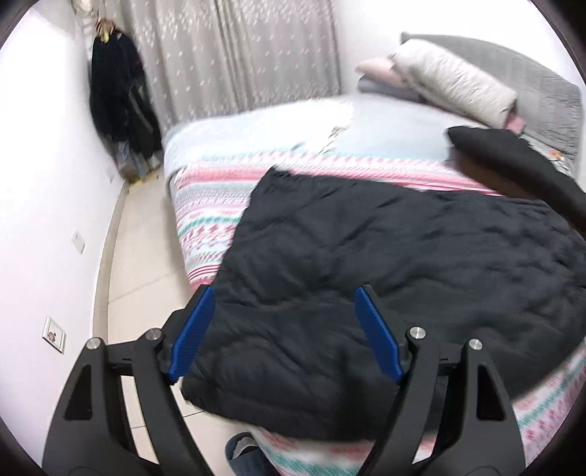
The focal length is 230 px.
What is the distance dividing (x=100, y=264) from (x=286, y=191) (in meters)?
1.12

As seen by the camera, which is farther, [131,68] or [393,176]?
[131,68]

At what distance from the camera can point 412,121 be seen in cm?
83.3

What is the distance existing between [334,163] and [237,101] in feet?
6.37

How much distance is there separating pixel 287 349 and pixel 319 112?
3.576ft

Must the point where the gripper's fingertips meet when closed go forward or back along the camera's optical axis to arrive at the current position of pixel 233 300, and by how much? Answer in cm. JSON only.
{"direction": "forward", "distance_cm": 8.1}

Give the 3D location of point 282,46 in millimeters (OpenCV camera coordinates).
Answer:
(-33, -1990, 1797)

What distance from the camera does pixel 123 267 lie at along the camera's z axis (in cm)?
94.1

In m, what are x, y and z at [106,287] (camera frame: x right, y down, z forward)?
(-0.883, 0.271, 0.823)

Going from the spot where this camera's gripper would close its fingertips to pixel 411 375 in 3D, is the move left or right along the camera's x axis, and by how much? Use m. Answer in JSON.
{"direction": "right", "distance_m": 0.037}

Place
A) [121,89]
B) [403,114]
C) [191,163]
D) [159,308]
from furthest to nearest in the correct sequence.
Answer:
1. [121,89]
2. [403,114]
3. [159,308]
4. [191,163]

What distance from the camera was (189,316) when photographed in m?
0.08

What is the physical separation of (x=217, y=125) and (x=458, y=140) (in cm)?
103.2

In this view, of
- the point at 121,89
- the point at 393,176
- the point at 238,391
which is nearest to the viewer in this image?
the point at 238,391

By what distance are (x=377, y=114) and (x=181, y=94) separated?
1.74 meters

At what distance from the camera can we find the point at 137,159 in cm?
162.7

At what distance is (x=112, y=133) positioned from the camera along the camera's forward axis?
53.30 inches

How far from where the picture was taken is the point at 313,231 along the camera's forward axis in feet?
0.81

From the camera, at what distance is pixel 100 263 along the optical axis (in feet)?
2.85

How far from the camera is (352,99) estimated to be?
1.27m

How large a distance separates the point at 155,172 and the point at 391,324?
2.24m

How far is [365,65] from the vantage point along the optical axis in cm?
141.9

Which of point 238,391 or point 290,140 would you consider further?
point 290,140

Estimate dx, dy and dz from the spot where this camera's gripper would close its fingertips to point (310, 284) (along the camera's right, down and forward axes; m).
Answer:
(0.024, 0.015, 0.080)

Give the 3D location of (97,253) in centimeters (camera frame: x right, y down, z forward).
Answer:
(-100.2, 10.9, 88.4)

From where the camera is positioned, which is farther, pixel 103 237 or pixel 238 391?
pixel 103 237

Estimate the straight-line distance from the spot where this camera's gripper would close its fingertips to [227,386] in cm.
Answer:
10.2
